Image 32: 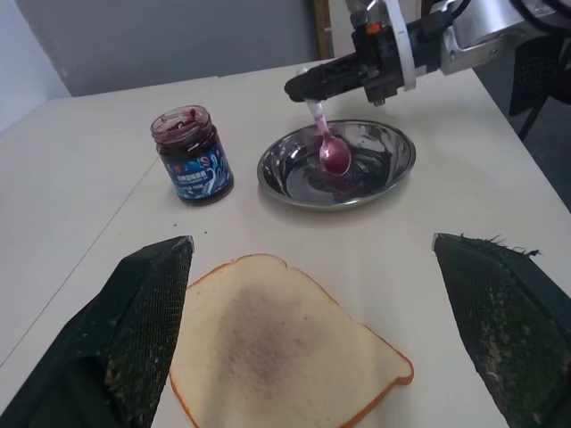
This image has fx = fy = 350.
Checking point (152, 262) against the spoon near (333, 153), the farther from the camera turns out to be the spoon near (333, 153).
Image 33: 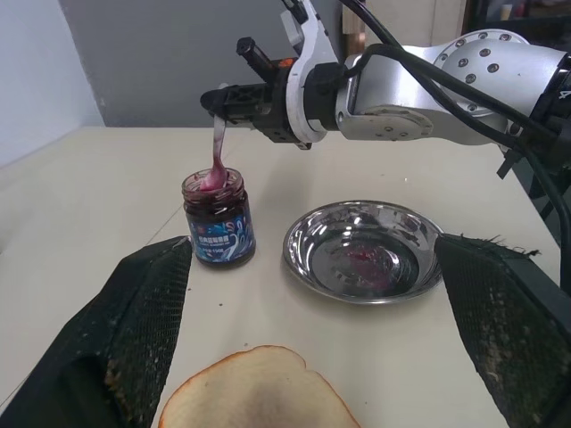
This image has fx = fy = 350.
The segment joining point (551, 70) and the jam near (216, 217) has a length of 239 millimeters.
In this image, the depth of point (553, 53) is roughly 192 millimeters.
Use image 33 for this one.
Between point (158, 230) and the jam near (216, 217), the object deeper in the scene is point (158, 230).
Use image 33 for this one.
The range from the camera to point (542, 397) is 60 millimeters.
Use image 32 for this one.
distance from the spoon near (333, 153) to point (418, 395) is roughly 215 millimeters
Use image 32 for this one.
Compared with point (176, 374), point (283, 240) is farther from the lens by 78 millimeters.
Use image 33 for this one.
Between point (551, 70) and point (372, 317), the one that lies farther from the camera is point (372, 317).
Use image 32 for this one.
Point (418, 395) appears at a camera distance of 176 millimeters.
